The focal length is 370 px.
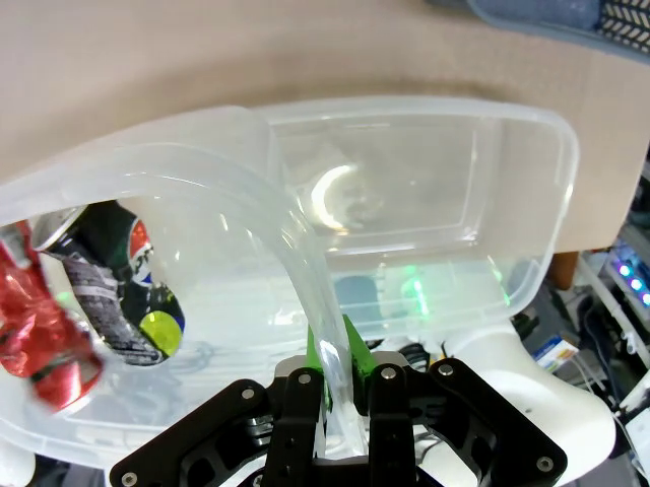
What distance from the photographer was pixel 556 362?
1.292 meters

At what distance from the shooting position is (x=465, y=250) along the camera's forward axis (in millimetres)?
393

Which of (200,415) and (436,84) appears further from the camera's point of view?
(436,84)

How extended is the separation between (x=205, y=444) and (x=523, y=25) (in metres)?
0.240

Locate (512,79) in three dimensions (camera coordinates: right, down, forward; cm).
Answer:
(17.0, -16.0, 28.9)

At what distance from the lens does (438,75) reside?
0.288m

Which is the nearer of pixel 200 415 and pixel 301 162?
pixel 200 415

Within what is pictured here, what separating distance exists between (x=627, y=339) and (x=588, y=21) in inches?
53.23

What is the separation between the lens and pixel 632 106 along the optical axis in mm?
298

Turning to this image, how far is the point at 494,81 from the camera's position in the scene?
0.954ft

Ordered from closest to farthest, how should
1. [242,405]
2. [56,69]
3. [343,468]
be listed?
[343,468] < [242,405] < [56,69]

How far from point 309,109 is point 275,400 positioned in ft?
0.826

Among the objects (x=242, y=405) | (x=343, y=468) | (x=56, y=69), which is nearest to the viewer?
(x=343, y=468)

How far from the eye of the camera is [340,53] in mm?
274

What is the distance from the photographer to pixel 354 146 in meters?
0.324

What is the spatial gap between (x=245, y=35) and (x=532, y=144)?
281 mm

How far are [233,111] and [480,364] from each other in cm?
40.2

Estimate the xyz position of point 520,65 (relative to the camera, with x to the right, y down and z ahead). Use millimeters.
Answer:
(177, -172, 280)

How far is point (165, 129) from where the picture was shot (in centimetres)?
29.1

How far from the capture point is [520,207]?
0.351 metres

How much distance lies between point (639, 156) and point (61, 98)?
25.96 inches

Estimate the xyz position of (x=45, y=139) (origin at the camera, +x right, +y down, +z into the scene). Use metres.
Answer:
(-0.296, -0.116, 0.289)

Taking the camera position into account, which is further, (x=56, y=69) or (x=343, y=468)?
(x=56, y=69)
